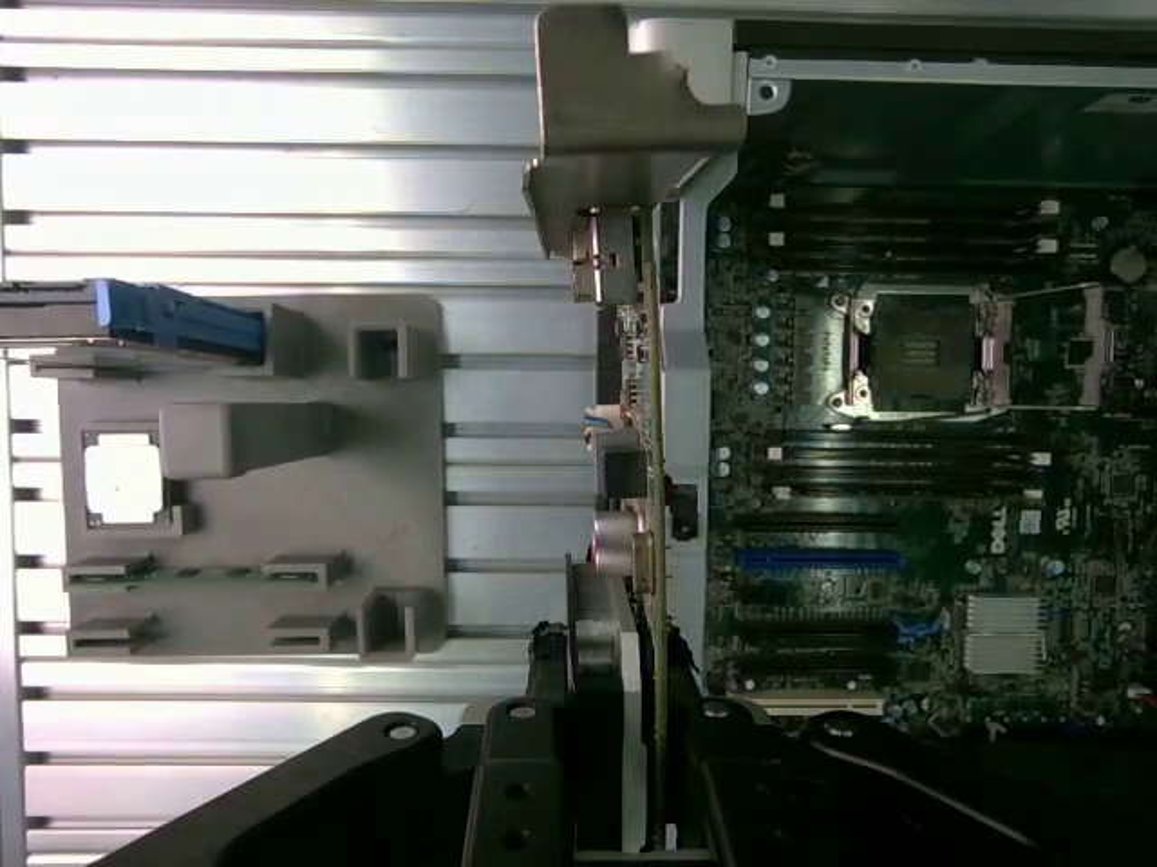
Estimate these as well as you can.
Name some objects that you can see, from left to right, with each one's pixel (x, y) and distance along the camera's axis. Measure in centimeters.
white square chip: [123, 472], 39.0 cm
green computer motherboard: [933, 506], 39.9 cm

